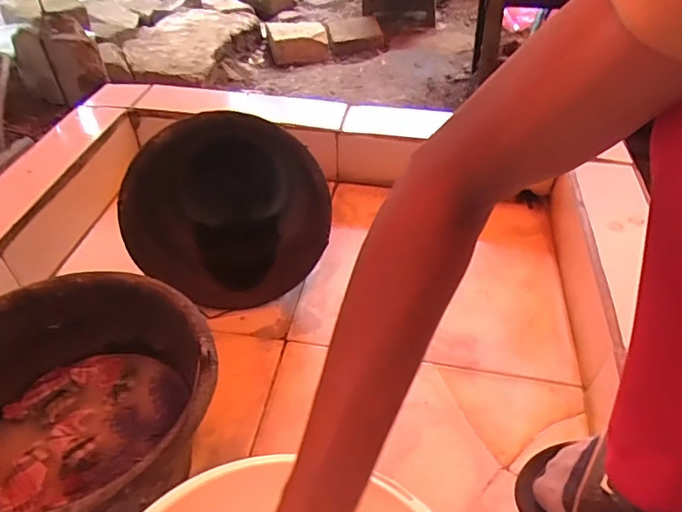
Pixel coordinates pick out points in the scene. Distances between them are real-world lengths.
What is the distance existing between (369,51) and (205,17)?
23.99 inches

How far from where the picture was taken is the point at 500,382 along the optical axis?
68.9 centimetres

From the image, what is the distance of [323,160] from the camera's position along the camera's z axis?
0.96m

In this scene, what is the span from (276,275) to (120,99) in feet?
1.76

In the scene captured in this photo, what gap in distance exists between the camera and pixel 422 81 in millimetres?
1676

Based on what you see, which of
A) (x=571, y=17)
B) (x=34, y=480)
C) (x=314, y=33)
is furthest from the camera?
(x=314, y=33)

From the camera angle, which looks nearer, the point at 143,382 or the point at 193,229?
the point at 143,382

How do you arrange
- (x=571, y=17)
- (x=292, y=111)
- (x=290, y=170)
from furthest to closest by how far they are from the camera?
(x=292, y=111)
(x=290, y=170)
(x=571, y=17)

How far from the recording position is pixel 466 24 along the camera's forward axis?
234.3 cm

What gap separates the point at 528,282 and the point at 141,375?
57.1 cm

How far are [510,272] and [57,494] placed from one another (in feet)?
2.17

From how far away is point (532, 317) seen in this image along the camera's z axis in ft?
2.53

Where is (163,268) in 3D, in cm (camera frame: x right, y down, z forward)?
(-25.2, 1.8, 74.3)

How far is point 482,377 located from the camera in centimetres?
69.2

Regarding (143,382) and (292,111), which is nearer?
(143,382)

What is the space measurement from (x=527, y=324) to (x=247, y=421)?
0.42m

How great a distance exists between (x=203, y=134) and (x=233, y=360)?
30.2 centimetres

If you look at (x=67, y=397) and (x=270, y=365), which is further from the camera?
(x=270, y=365)

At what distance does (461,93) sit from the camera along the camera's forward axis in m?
1.65

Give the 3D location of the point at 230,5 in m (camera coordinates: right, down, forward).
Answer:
(-0.443, -1.006, 2.106)

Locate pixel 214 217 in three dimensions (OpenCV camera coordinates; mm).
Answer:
(-200, -60, 828)

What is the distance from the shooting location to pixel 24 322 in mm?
548

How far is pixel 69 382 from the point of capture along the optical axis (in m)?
0.59
